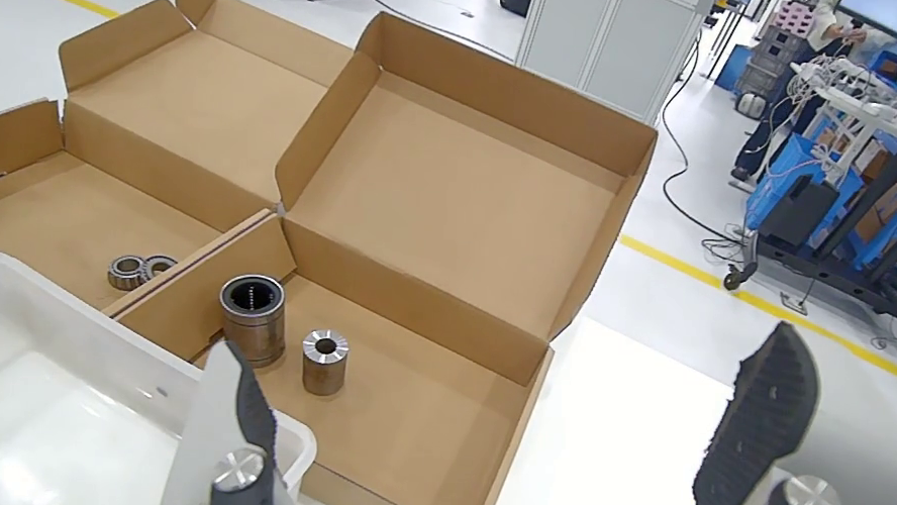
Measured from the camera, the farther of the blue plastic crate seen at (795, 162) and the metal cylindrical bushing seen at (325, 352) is the blue plastic crate.
